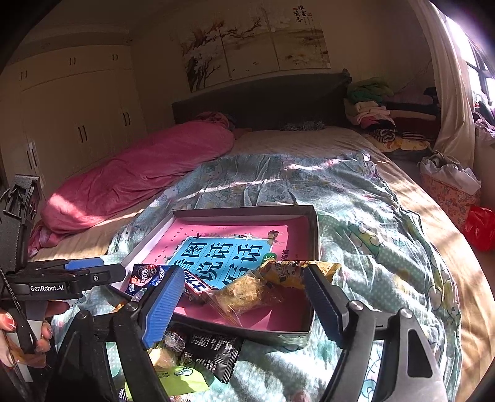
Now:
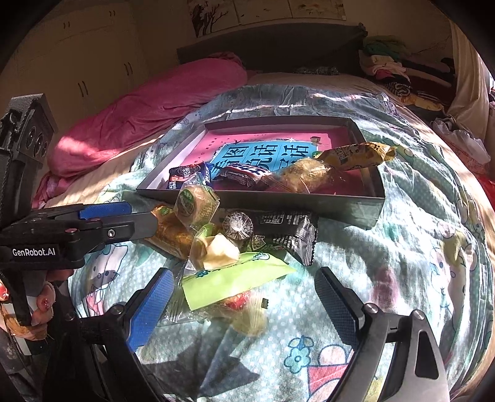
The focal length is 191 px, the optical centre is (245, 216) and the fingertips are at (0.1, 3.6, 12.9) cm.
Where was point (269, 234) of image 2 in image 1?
[195, 354]
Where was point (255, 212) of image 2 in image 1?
[191, 328]
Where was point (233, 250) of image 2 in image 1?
[166, 360]
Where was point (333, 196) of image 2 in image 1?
[253, 330]
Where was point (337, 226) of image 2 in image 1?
[260, 351]
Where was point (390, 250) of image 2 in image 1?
[309, 378]
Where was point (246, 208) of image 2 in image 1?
[184, 323]
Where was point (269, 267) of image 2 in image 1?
[188, 383]
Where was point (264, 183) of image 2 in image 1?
[202, 300]
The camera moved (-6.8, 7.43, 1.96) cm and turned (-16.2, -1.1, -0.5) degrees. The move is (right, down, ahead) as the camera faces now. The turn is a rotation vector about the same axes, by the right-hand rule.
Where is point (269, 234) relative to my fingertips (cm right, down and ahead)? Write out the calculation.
Same point in image 1: (195, 354)
Lens distortion: too large to triangulate
Depth by eye ≈ 16.1 cm
Right of the camera = (x − centre x) × depth / focal length = (269 − 245) × 16.1 / 191 = 2.0 cm
Down from the camera = (y − centre y) × depth / focal length = (234 − 216) × 16.1 / 191 = 1.5 cm
From the fingertips = (right, down, depth) − fingertips = (2.0, 1.5, 16.1) − (0.1, 3.6, 12.9) = (1.9, -2.1, 3.2) cm
Between the fingers? no
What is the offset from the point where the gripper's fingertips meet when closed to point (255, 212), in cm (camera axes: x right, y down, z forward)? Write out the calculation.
Same point in image 1: (191, 328)
Lens distortion: too large to triangulate
Depth by eye ≈ 19.0 cm
Right of the camera = (x − centre x) × depth / focal length = (255 − 245) × 19.0 / 191 = 1.0 cm
Down from the camera = (y − centre y) × depth / focal length = (212 − 216) × 19.0 / 191 = -0.4 cm
From the fingertips = (right, down, depth) − fingertips = (1.0, -0.4, 19.0) − (0.1, 3.6, 12.9) = (0.9, -4.0, 6.1) cm
Between the fingers? no
